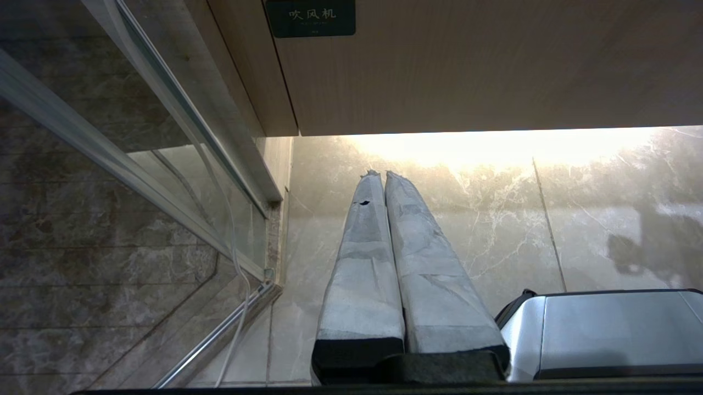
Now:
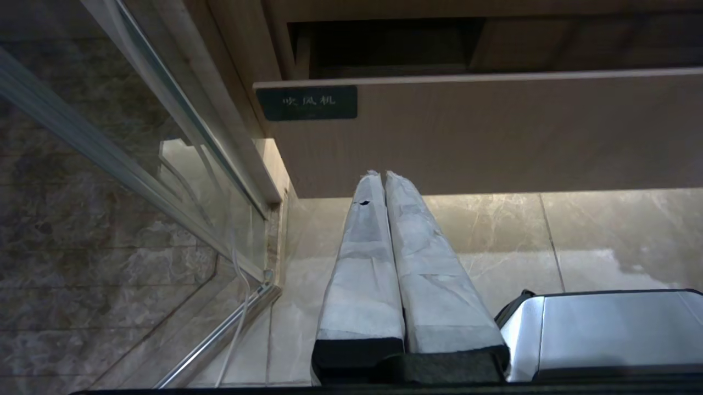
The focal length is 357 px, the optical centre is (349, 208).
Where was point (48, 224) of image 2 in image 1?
[49, 222]
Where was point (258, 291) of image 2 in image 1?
[258, 289]
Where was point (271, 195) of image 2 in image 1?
[272, 194]
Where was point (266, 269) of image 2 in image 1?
[267, 268]
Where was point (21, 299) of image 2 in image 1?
[22, 297]
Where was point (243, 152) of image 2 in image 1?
[243, 151]
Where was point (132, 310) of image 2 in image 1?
[132, 308]
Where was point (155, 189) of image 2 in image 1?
[155, 188]
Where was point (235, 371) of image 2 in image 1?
[235, 370]
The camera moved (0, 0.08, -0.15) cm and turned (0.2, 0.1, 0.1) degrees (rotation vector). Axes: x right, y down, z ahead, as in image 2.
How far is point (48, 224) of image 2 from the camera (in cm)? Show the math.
Same point in image 1: (49, 222)
Lens distortion: small
Without the rotation = (49, 222) rotated by (-0.2, -0.1, -0.1) degrees = (48, 224)
Parallax in x = 48 − 48 = 0 px, too small to triangulate
Depth by eye ≈ 75.7 cm
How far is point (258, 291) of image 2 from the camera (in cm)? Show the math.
Same point in image 1: (258, 289)
Lens distortion: small
Without the rotation = (258, 289) rotated by (-0.2, -0.1, -0.1) degrees = (257, 291)
Parallax in x = 257 − 258 = -1 px, too small to triangulate
Depth by eye ≈ 67.1 cm
